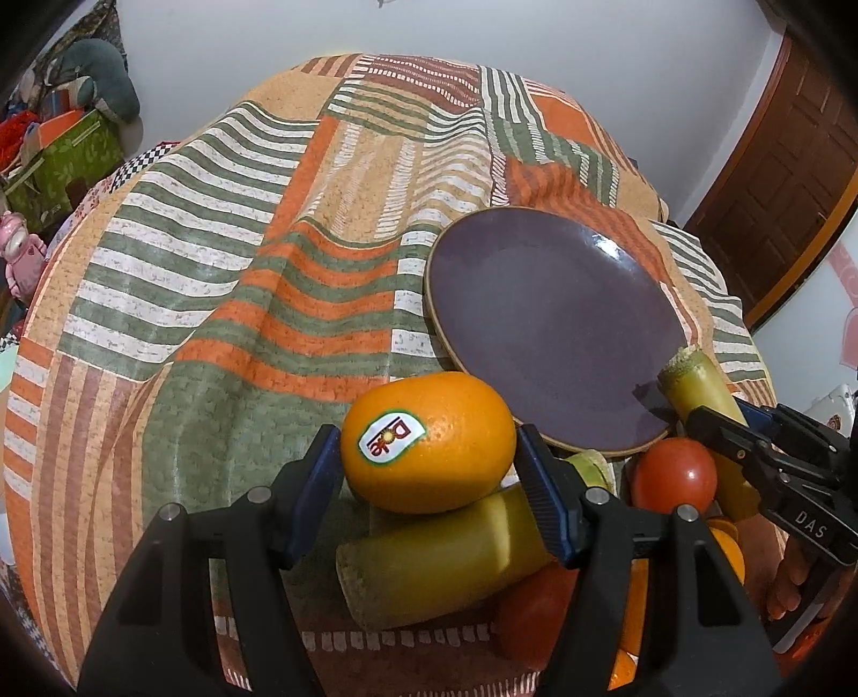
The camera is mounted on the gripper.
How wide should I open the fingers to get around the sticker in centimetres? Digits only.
1.2
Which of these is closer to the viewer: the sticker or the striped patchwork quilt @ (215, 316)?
sticker
